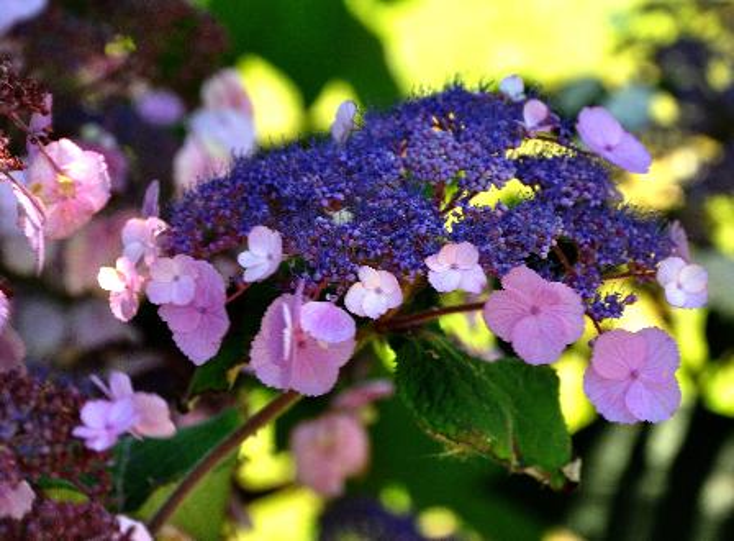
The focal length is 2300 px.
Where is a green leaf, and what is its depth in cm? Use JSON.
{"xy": [485, 407], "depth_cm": 63.7}
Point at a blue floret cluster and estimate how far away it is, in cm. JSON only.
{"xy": [428, 199], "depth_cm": 60.5}
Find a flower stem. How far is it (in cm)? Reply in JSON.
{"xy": [220, 456], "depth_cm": 66.3}
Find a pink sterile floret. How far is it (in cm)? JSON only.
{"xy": [302, 345], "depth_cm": 59.5}
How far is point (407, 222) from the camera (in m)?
0.585
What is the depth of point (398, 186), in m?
0.601
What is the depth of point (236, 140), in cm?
84.5
